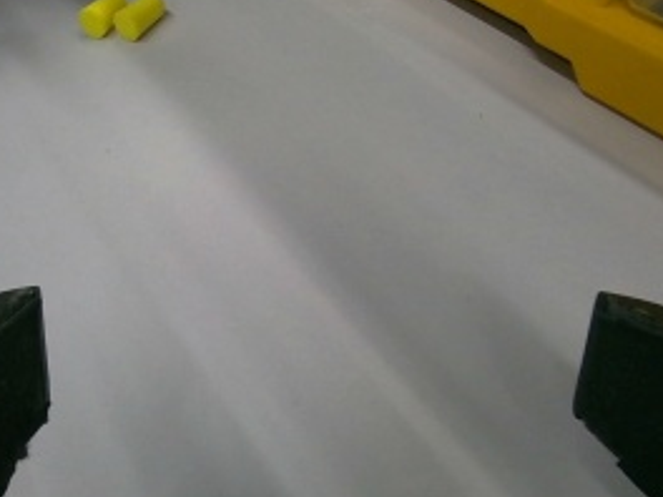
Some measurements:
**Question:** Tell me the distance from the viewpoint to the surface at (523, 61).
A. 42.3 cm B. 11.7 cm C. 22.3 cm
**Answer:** C

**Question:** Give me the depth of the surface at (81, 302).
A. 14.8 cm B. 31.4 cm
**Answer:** A

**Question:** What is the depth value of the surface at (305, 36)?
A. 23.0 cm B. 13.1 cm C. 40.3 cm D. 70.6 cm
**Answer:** A

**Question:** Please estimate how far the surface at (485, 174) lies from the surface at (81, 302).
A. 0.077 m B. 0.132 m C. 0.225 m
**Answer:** B

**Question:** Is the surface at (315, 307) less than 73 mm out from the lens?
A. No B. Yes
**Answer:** A

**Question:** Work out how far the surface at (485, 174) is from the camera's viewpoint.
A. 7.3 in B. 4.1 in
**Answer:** A

